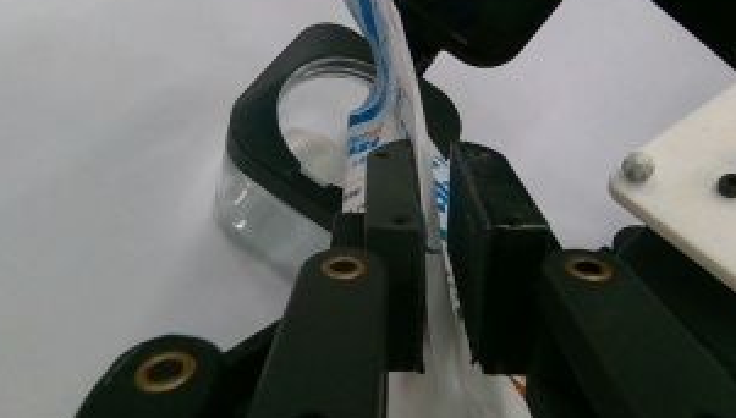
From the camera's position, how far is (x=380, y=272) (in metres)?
0.07

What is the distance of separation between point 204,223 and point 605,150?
259mm

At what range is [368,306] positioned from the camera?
0.07 meters

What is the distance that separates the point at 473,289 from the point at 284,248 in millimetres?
146

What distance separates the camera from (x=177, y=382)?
0.193ft

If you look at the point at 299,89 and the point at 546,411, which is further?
the point at 299,89

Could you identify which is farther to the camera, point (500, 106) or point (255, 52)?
point (500, 106)

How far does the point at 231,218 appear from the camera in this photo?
226 mm

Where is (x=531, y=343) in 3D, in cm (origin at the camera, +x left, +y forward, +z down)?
(-2.5, 8.3, 2.1)

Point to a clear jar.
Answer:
(319, 130)

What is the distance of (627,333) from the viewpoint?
0.06 meters

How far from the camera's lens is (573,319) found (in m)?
0.06

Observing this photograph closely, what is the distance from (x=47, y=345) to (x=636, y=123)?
1.216 ft

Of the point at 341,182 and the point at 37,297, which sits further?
the point at 37,297

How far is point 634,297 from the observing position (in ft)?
0.22

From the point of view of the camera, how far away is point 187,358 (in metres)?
0.06

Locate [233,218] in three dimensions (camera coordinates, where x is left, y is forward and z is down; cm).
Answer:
(5.6, 22.4, 0.4)

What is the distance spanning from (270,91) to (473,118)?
0.557 feet
